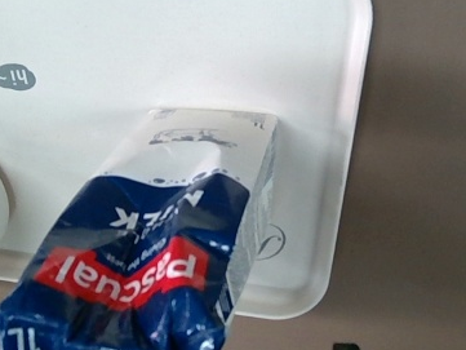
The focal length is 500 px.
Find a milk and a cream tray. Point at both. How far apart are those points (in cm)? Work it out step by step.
Milk: at (162, 288), depth: about 12.6 cm
Cream tray: at (129, 17), depth: about 27.6 cm
Difference in the image plane: about 12.1 cm
Depth difference = 27.6 - 12.6 = 15.0 cm
Total distance = sqrt(difference in the image plane^2 + depth difference^2) = sqrt(12.1^2 + 15.0^2) = 19.3 cm
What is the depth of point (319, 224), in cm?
30.3
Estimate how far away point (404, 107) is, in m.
0.273
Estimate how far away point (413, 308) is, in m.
0.318
